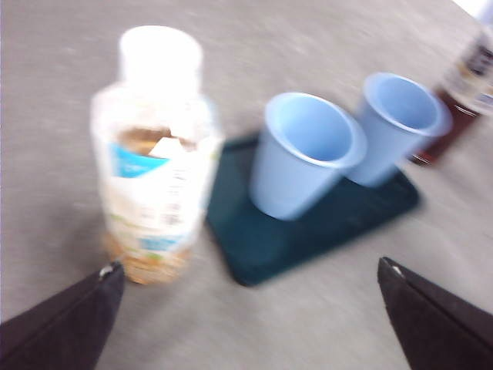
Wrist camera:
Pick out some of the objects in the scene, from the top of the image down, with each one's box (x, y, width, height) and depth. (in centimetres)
clear plastic bottle: [91, 25, 132, 259]; 16.4 cm
clear plastic bottle: [413, 25, 80, 140]; 39.3 cm
light blue cup: [347, 72, 104, 115]; 40.1 cm
dark brown bottle: [413, 89, 68, 76]; 41.8 cm
light blue cup: [250, 92, 116, 128]; 35.6 cm
dark green tray: [207, 135, 212, 151]; 34.2 cm

